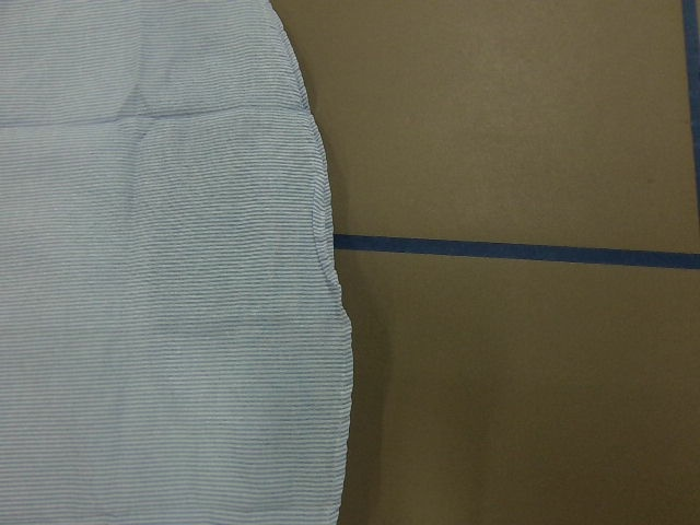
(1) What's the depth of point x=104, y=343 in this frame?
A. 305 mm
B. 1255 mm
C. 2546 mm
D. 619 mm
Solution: A
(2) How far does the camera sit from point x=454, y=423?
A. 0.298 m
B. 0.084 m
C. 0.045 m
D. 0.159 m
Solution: A
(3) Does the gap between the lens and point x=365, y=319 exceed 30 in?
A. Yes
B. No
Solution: B
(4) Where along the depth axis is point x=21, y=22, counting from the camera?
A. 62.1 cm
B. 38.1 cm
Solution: B
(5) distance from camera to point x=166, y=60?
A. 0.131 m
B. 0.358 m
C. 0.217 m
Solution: B
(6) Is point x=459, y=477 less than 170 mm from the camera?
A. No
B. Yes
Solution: A
